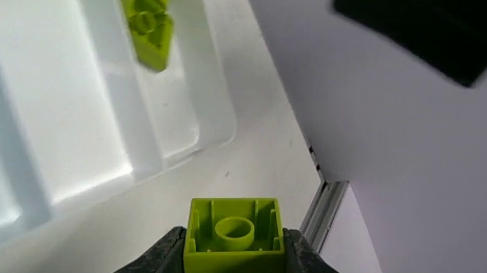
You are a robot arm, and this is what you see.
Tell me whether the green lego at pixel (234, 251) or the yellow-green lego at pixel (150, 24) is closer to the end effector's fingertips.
The green lego sits closer.
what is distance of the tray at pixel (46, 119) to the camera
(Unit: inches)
It's roughly 9 inches from the lens.
